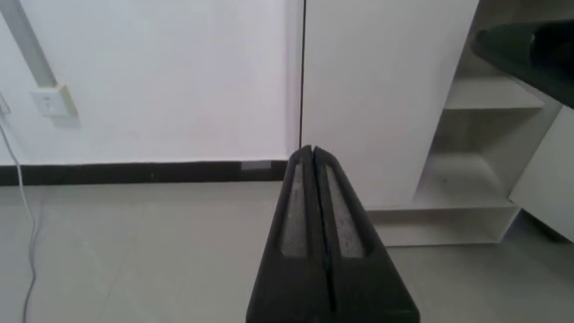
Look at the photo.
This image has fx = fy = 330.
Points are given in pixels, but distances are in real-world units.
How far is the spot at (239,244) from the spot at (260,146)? Around 22.3 cm.
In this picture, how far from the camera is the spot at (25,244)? The depth is 63.2 cm.
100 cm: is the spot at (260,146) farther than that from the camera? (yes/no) no
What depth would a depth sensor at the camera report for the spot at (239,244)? Approximately 65.0 cm.
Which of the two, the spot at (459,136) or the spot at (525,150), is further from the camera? That would be the spot at (459,136).
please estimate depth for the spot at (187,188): Roughly 74.5 cm from the viewpoint.
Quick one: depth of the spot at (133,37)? It's roughly 59.3 cm from the lens.
